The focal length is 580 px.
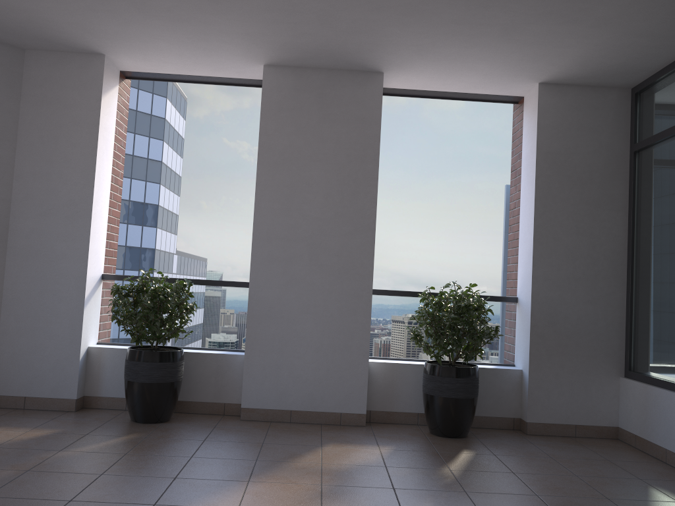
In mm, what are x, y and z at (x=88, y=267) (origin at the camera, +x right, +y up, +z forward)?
(-2008, -120, 4718)

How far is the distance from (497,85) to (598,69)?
0.80 m

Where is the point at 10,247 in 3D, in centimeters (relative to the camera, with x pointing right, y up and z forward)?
(-263, 4, 469)

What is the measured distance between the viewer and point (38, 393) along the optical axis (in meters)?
4.62

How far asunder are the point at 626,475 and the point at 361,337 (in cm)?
206

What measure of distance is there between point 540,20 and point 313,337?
9.24 ft

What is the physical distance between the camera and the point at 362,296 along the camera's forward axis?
474cm

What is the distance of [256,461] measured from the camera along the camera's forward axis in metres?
3.58

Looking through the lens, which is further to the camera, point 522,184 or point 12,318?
point 522,184

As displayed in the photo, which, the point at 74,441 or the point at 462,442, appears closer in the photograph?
the point at 74,441

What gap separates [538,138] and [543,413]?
2.26 m

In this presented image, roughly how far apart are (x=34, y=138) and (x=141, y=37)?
49.0 inches

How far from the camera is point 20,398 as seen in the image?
4.62 meters

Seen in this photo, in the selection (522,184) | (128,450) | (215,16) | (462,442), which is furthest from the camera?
(522,184)

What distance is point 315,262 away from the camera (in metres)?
4.75

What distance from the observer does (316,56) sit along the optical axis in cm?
461

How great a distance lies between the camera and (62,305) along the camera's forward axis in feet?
15.3

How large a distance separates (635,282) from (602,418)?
1.13 m

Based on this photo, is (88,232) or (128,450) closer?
(128,450)

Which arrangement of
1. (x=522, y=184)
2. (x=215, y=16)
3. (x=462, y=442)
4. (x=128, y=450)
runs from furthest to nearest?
(x=522, y=184), (x=462, y=442), (x=215, y=16), (x=128, y=450)

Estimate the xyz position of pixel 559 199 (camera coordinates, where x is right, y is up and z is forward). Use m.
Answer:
(1.84, 0.44, 4.84)

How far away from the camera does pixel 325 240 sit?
15.6ft

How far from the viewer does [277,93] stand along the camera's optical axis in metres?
4.83
